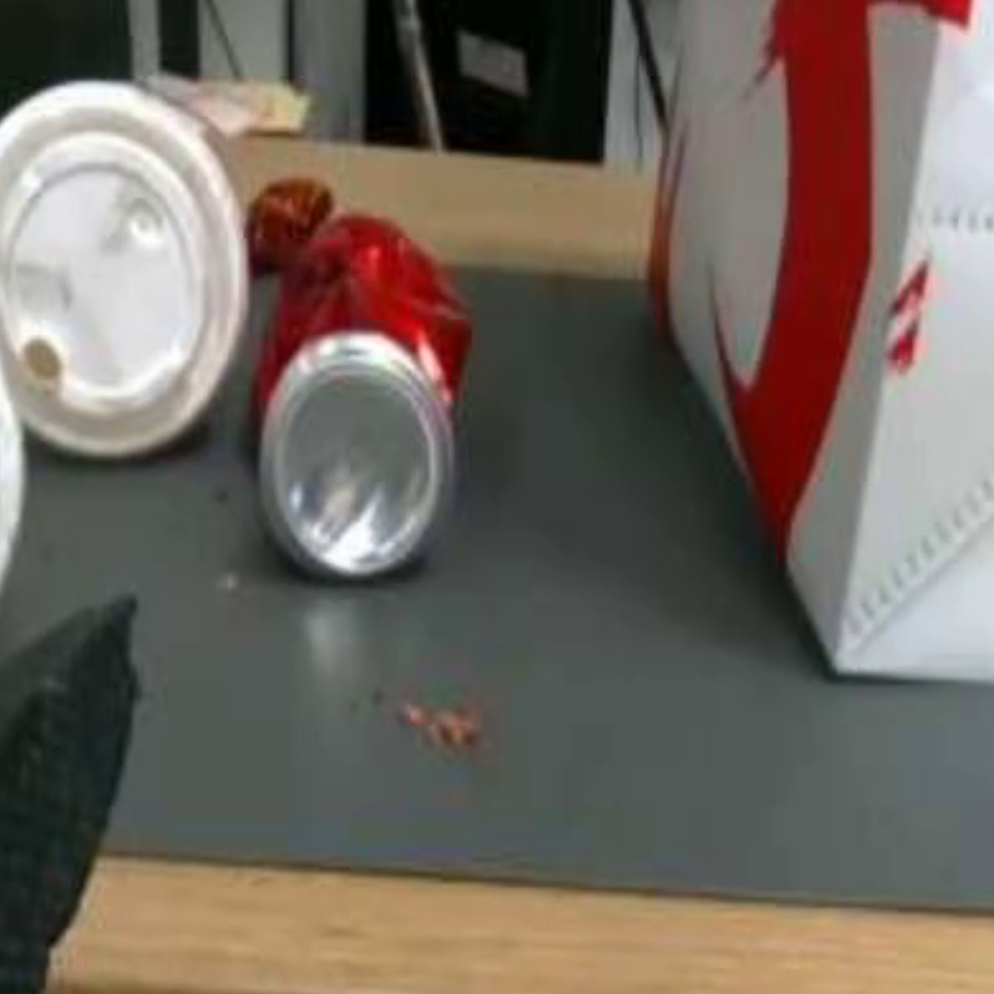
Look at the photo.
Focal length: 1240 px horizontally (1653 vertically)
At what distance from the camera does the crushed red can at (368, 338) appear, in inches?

13.6 in from the camera.

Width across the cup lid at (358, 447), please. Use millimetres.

About 53 mm across.

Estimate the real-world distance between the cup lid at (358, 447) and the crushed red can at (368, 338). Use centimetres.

About 2.4 cm.

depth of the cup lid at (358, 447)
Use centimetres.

It's 35.2 cm away.

